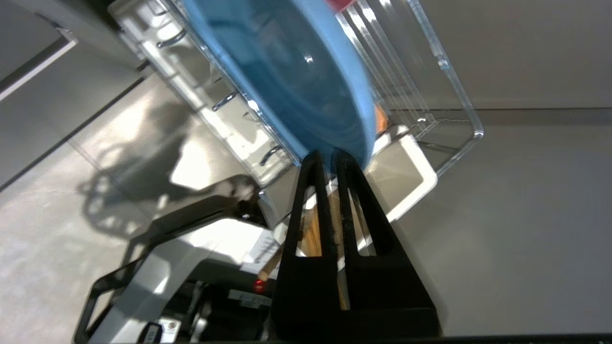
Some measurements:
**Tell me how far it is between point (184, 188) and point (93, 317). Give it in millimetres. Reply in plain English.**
The distance of point (184, 188) from point (93, 317) is about 351 mm.

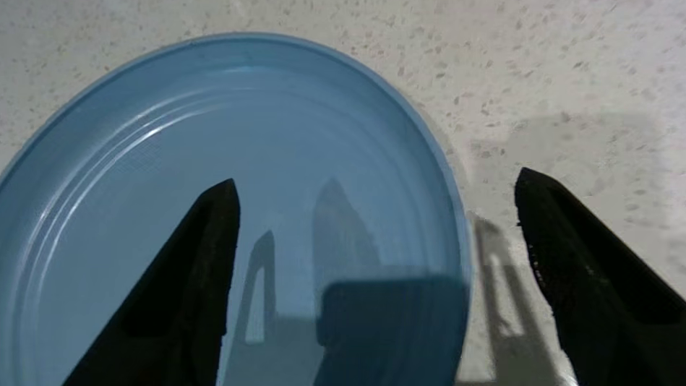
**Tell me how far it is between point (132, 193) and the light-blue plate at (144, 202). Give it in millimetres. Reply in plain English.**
The distance of point (132, 193) from the light-blue plate at (144, 202) is about 8 mm.

